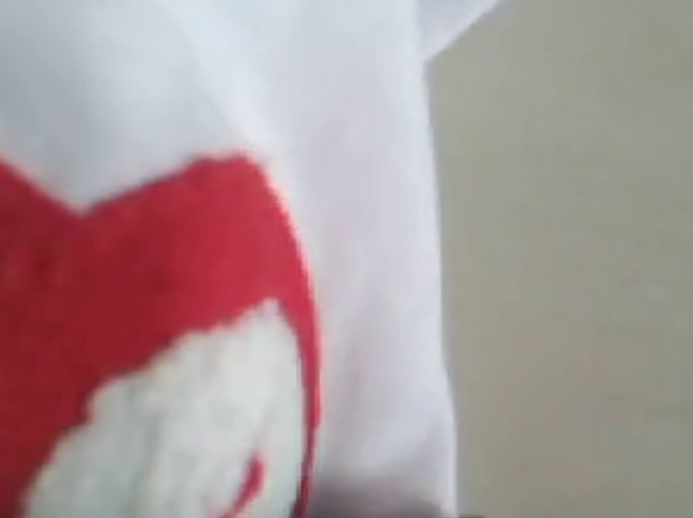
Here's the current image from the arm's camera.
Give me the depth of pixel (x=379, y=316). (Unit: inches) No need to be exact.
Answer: Estimated at 5 in.
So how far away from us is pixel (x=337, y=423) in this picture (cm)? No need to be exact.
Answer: Around 12 cm.
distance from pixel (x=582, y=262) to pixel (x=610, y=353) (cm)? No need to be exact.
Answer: roughly 1 cm
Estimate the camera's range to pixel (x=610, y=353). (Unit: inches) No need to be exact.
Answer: Roughly 5 in from the viewpoint.
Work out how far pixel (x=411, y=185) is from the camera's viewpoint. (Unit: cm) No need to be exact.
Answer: 12 cm.
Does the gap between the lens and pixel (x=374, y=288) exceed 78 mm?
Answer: yes
